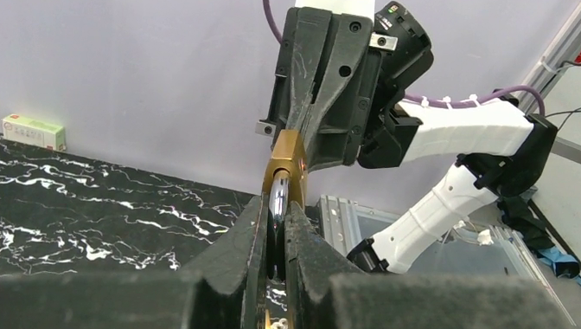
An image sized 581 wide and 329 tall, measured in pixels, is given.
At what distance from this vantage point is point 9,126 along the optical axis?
2.501 ft

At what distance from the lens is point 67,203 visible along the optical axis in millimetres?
691

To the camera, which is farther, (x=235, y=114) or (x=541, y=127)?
(x=235, y=114)

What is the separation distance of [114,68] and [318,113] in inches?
25.17

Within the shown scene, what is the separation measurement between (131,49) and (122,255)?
1.255ft

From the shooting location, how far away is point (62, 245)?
62.2 cm

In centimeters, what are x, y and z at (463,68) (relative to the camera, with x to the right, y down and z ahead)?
(33.7, -18.6, 73.0)

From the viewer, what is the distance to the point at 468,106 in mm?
455

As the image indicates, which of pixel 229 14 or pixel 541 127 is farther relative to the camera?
pixel 229 14

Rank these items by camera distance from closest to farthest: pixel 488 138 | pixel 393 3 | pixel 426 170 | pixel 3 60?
pixel 393 3 → pixel 488 138 → pixel 3 60 → pixel 426 170

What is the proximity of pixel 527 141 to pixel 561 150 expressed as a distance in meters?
0.40

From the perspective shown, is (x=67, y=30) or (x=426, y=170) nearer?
(x=67, y=30)

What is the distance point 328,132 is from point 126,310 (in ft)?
0.74

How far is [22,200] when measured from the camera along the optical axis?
66.6cm

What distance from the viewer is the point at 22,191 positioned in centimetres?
68.1

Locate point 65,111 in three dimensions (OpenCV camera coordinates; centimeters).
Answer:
(-47.9, -11.3, 77.5)

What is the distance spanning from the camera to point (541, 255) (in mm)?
2284

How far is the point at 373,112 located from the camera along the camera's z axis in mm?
359

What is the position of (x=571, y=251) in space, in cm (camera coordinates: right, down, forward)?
(177.4, 54.9, 239.3)

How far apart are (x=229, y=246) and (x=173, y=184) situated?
2.492 feet

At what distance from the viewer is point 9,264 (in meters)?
0.57

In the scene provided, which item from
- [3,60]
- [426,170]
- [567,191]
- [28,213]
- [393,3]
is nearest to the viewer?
[393,3]

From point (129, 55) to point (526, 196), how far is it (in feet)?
9.18
